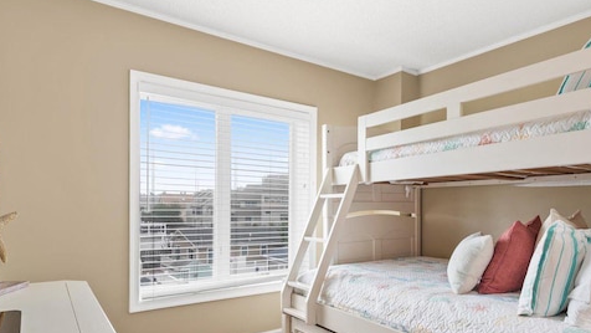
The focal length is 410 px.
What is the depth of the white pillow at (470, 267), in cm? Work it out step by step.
Endpoints: (482, 233), (453, 292)
Real span ~ 33.9 cm
Span in pixels = sqrt((482 - 453)**2 + (292 - 233)**2) = 66 px
Distance = focal length * real span / span in pixels = 410 * 33.9 / 66 = 210.6 cm
